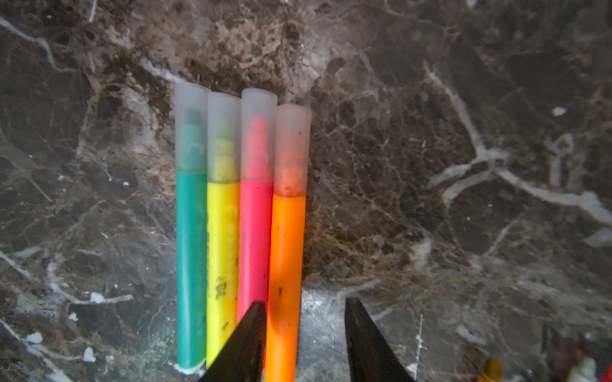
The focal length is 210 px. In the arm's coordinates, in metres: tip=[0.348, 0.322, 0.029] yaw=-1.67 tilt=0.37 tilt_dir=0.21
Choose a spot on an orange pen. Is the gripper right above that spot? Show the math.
Orange pen: pixel (287, 272)
Going straight down, the gripper lands at: (309, 290)
Error right in the picture ≈ -0.010 m
Error up in the picture ≈ 0.015 m
Picture right, in the arm's axes = (cos(yaw), sin(yaw)) = (cos(-1.67), sin(-1.67)) = (-0.099, -0.995)
Picture up, in the arm's axes = (-sin(yaw), cos(yaw)) = (0.995, -0.099)
Move = error right * picture right + error up * picture up = -0.010 * (-0.099, -0.995) + 0.015 * (0.995, -0.099) = (0.016, 0.008) m
Target = tip + move = (0.348, 0.322) + (0.016, 0.008) = (0.364, 0.330) m
Length of the move = sqrt(0.016^2 + 0.008^2) = 0.018 m
Lined up (within 0.02 m)? 0.018 < 0.02, so yes
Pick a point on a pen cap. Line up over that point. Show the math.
Pen cap: pixel (292, 185)
Going straight down, the gripper lands at: (309, 290)
Error right in the picture ≈ -0.007 m
Error up in the picture ≈ 0.053 m
Picture right, in the arm's axes = (cos(yaw), sin(yaw)) = (cos(-1.67), sin(-1.67)) = (-0.099, -0.995)
Picture up, in the arm's axes = (-sin(yaw), cos(yaw)) = (0.995, -0.099)
Move = error right * picture right + error up * picture up = -0.007 * (-0.099, -0.995) + 0.053 * (0.995, -0.099) = (0.053, 0.002) m
Target = tip + move = (0.348, 0.322) + (0.053, 0.002) = (0.401, 0.324) m
Length of the move = sqrt(0.053^2 + 0.002^2) = 0.053 m
Lined up before moving (within 0.02 m)? 0.053 >= 0.02, so no
